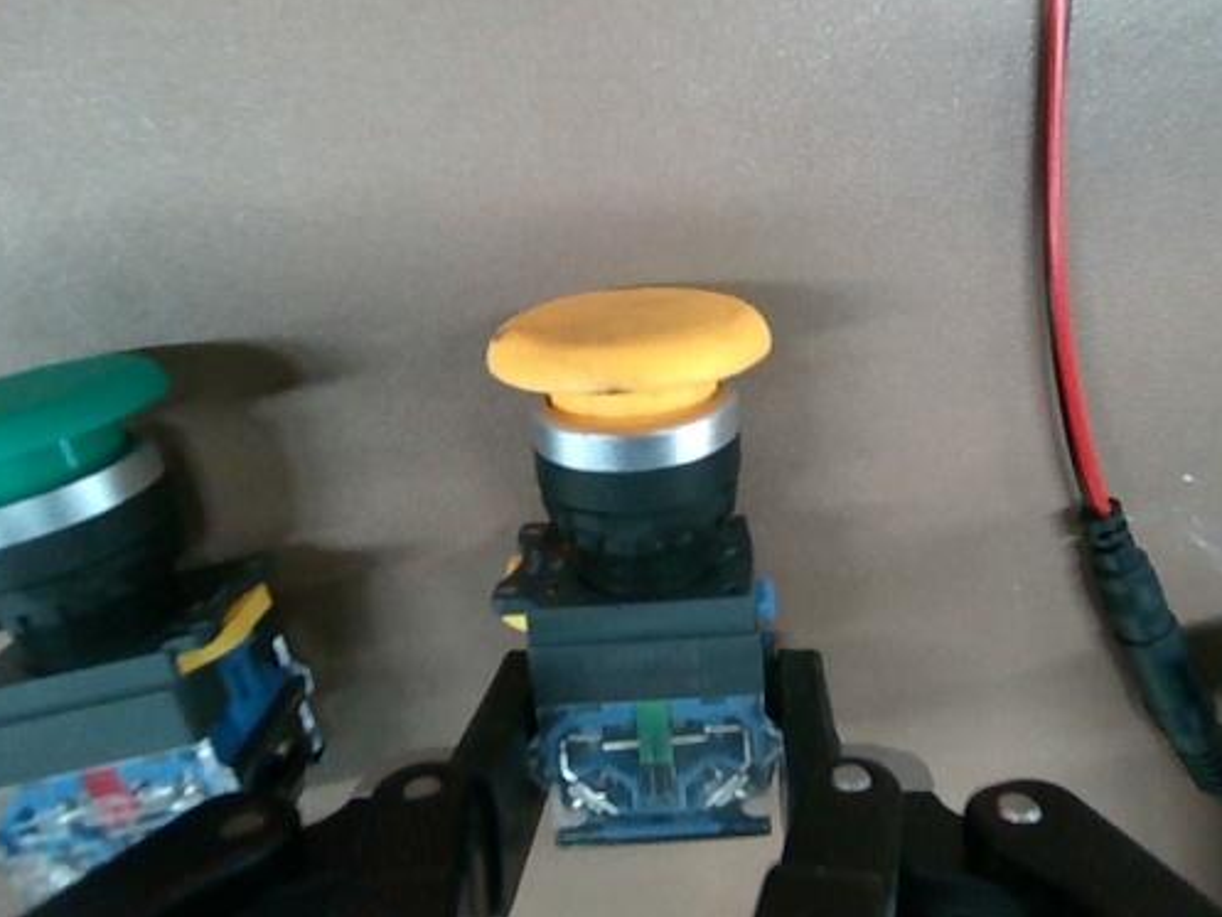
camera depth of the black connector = 16.2 centimetres
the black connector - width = 1.1 centimetres
